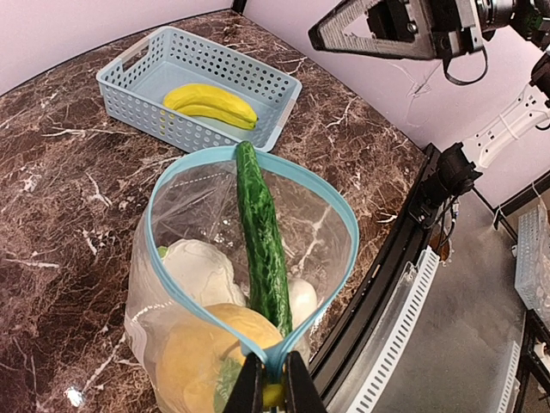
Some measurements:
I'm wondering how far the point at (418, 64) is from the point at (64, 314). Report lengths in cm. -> 86.3 centimetres
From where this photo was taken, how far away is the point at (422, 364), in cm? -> 39.2 centimetres
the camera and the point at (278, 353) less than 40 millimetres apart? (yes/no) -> no
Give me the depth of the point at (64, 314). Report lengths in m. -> 0.281 metres
